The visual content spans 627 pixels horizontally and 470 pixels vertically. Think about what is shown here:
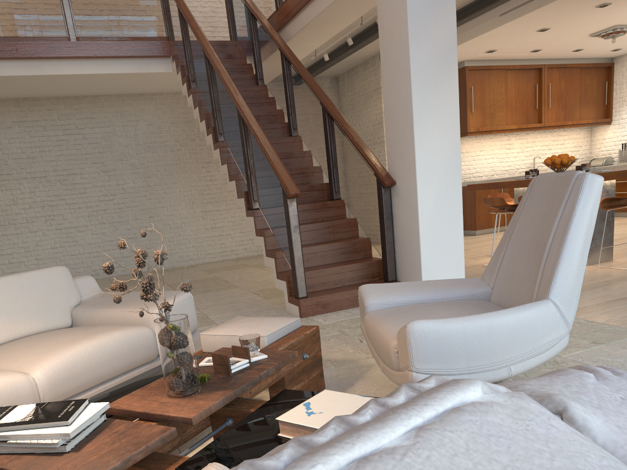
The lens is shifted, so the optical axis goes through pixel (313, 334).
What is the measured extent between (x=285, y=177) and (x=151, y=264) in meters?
5.51

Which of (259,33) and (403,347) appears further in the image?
(259,33)

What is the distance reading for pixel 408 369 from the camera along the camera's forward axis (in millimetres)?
2003

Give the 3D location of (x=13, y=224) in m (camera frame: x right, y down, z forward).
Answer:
(-4.70, -1.73, 8.36)

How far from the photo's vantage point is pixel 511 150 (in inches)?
388

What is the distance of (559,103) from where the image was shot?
953 cm

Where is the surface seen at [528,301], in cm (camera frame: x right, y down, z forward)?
(94, -15, 235)

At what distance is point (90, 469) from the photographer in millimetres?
1418

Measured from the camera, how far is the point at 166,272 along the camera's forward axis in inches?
352

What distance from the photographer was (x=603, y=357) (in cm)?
290

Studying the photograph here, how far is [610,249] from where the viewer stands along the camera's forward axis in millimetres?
5567

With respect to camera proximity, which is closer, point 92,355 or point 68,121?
point 92,355

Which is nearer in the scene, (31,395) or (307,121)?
(31,395)

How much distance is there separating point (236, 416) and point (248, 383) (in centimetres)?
13

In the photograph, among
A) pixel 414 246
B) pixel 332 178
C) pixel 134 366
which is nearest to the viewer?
pixel 134 366

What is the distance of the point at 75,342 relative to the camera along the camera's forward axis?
105 inches

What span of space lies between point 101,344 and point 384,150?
23.8ft

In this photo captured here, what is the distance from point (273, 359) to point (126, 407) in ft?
2.01

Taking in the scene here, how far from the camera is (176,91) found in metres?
8.81

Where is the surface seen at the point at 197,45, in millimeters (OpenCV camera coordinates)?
(-1341, -3341, 6171)

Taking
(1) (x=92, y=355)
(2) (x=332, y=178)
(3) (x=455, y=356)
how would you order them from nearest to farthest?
1. (3) (x=455, y=356)
2. (1) (x=92, y=355)
3. (2) (x=332, y=178)

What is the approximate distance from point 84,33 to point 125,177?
2272mm

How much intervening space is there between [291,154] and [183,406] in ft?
15.8
